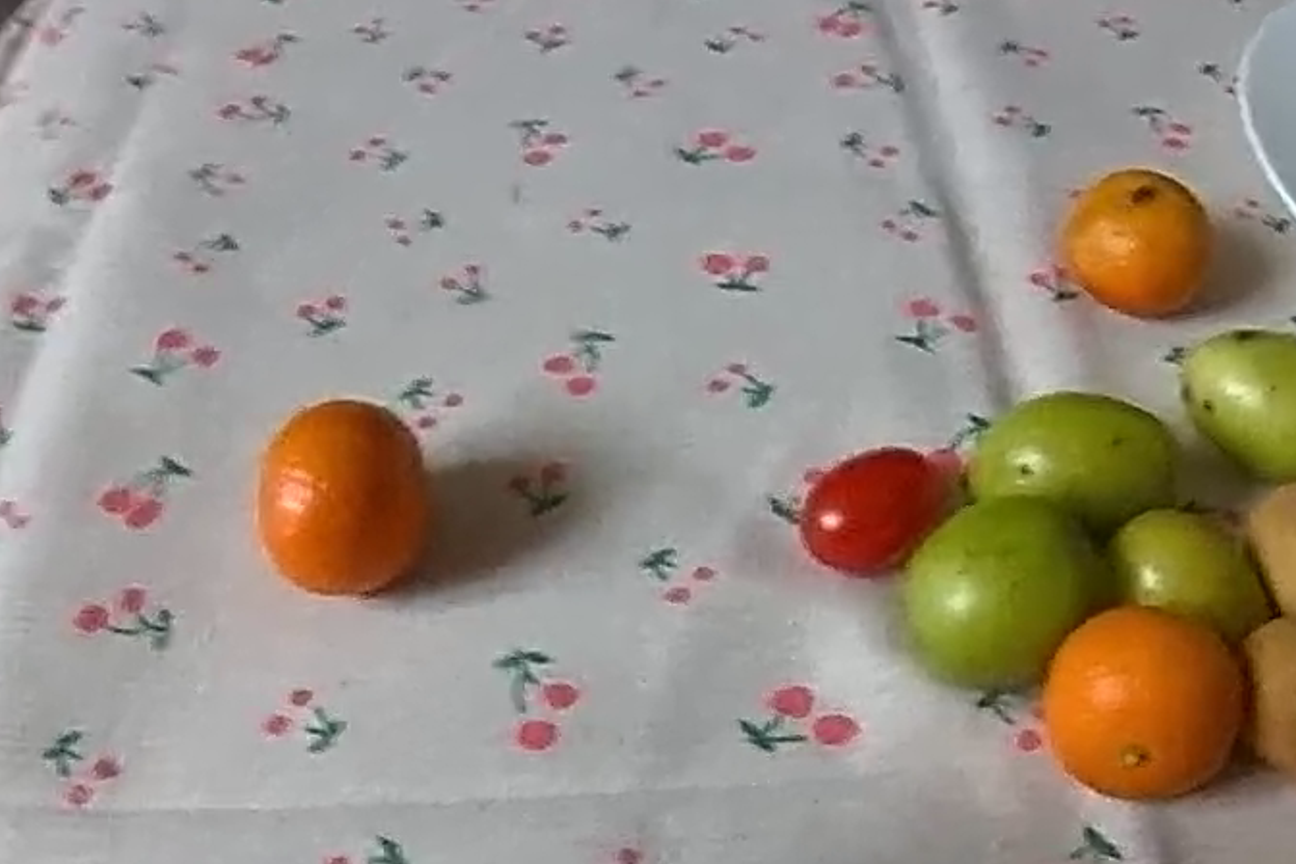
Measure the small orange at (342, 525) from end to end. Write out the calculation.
Physical size ≈ 3.2 cm
Endpoints: (342, 400), (342, 594)
Apparent size = 594 − 400 = 194 px
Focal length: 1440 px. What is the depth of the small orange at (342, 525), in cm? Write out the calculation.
Distance = focal length × physical size ÷ apparent size = 1440 × 3.2 ÷ 194 = 23.8 cm
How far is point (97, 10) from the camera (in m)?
0.36
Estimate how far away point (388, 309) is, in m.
0.28
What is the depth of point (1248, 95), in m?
0.33
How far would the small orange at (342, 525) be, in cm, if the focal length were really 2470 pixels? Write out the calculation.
Distance = focal length × physical size ÷ apparent size = 2470 × 3.2 ÷ 194 = 40.7 cm
